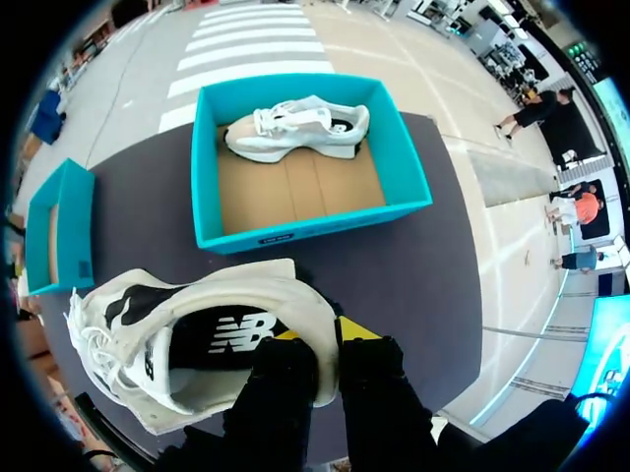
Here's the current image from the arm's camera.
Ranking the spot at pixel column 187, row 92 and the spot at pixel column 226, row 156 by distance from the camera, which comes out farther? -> The farther one is the spot at pixel column 187, row 92.
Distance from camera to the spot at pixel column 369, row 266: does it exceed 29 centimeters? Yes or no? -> Yes
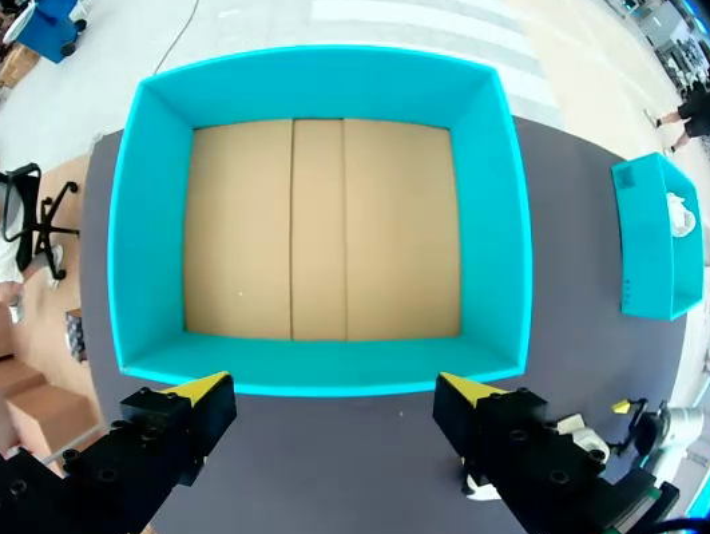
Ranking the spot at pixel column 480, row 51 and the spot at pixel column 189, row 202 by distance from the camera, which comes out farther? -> The farther one is the spot at pixel column 480, row 51.
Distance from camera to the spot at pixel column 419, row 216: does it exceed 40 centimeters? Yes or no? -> No
